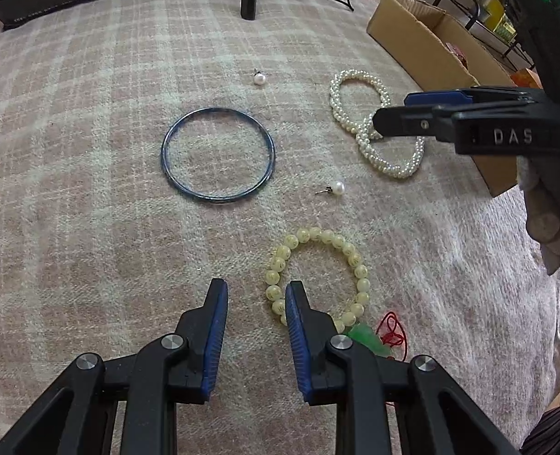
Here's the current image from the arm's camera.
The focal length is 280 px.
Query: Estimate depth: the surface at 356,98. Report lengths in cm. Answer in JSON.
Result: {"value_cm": 21.2}
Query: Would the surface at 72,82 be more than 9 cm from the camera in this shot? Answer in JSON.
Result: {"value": true}
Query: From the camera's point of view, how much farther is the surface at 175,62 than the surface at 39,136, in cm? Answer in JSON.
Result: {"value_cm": 4.9}
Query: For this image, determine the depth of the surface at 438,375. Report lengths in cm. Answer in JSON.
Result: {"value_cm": 6.2}
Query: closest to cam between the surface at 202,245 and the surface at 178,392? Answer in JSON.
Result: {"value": "surface at 178,392"}
